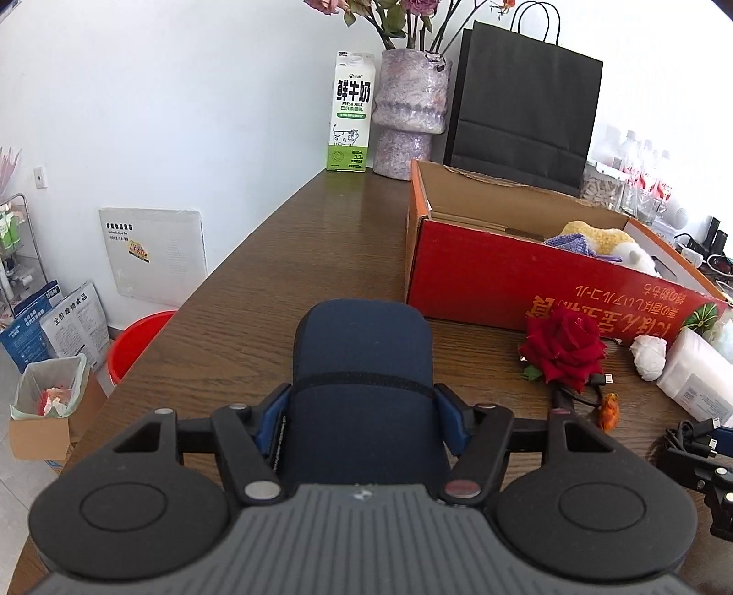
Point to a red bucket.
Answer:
(138, 343)

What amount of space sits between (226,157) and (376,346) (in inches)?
29.79

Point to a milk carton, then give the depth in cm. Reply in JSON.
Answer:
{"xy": [348, 110], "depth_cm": 54.2}

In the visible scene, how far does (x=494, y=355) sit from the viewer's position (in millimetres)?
214

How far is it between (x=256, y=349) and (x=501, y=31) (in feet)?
2.077

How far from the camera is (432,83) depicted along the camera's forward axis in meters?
0.480

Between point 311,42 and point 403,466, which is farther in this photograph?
point 311,42

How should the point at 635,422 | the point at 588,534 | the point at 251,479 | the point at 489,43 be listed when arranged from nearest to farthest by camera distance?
1. the point at 588,534
2. the point at 251,479
3. the point at 635,422
4. the point at 489,43

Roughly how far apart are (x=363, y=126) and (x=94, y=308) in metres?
1.171

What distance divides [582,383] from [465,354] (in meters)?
0.081

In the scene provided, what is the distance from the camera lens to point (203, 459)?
0.133 m

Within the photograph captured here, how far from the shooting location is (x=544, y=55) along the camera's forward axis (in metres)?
0.421

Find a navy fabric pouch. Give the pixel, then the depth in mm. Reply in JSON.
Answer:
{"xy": [362, 348], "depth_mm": 139}

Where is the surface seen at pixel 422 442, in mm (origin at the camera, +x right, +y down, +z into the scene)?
(21, 48, 113)

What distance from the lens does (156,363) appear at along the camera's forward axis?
17.8 centimetres

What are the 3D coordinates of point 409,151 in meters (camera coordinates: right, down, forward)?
(0.082, -0.275, 0.563)

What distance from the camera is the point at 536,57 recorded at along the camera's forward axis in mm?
428

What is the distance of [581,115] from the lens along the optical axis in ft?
1.479

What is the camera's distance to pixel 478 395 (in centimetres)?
18.5

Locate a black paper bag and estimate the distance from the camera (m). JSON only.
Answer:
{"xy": [522, 105], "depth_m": 0.479}

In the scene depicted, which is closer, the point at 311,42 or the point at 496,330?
the point at 496,330
